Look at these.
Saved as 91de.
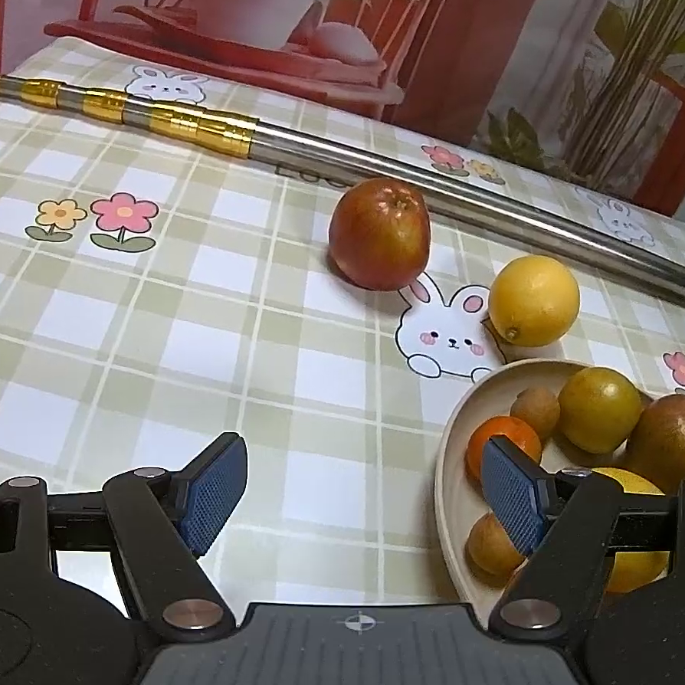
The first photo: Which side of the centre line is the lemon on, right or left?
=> right
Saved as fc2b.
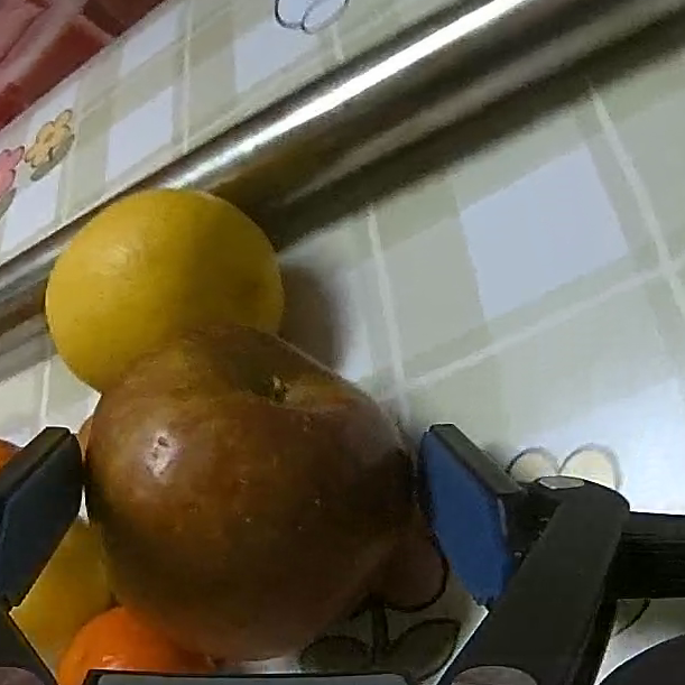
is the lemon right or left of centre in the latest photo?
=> left
